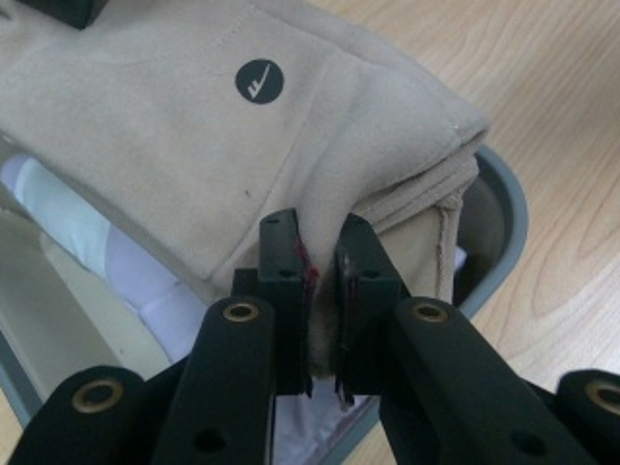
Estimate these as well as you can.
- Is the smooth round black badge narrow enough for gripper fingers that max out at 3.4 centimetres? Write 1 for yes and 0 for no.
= 1
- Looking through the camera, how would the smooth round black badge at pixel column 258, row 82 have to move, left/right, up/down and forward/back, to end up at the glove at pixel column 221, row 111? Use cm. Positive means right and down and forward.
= (-1.2, 1.1, -0.4)
